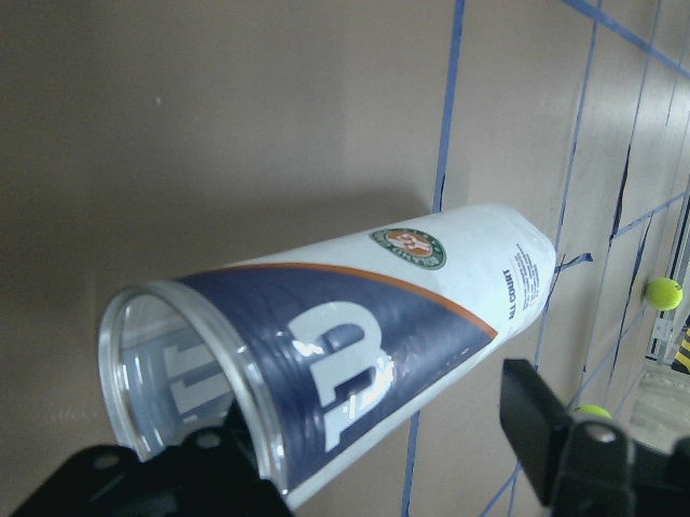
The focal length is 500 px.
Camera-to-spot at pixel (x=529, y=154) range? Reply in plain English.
Close to 15.4 inches.
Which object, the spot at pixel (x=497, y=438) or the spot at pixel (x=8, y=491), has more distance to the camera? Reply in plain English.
It would be the spot at pixel (x=497, y=438).
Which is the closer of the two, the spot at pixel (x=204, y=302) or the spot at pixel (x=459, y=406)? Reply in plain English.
The spot at pixel (x=204, y=302) is closer to the camera.
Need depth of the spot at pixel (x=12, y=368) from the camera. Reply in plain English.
Looks like 5.5 inches.
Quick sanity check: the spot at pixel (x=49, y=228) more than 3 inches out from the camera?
Yep
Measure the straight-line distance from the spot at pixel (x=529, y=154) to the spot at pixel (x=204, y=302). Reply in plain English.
roughly 12.9 inches
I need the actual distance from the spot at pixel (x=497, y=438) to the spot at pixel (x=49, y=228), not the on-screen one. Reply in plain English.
I'd say 18.0 inches.
